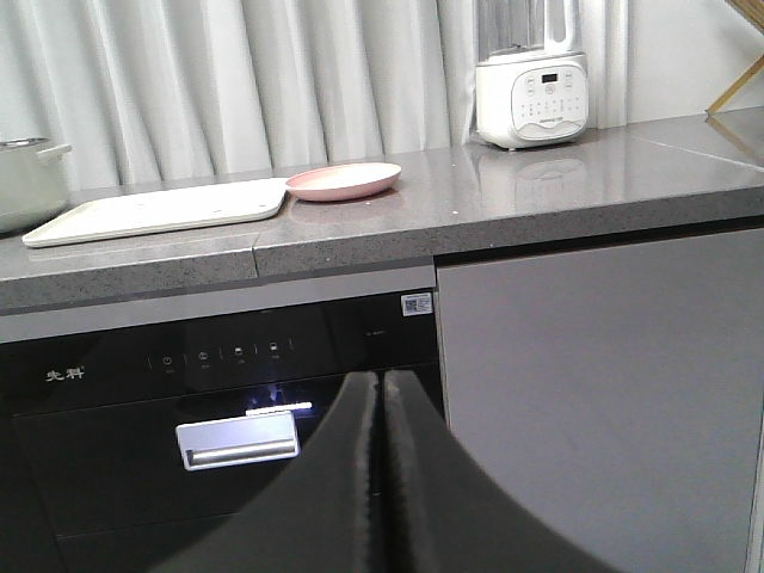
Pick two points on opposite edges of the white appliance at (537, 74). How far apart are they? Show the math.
Physical span ≈ 21.3 cm
Opposite edges: (476, 74), (586, 74)
Apparent span = 586 - 476 = 110 px
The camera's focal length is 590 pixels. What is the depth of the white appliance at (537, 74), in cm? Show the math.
Distance from the camera = focal length · physical span / apparent span = 590 · 21.3 / 110 = 114.2 cm
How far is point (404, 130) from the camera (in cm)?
135.2
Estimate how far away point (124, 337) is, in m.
0.789
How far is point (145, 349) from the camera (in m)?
0.796
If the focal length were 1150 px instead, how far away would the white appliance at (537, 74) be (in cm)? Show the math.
Distance from the camera = focal length · physical span / apparent span = 1150 · 21.3 / 110 = 222.7 cm
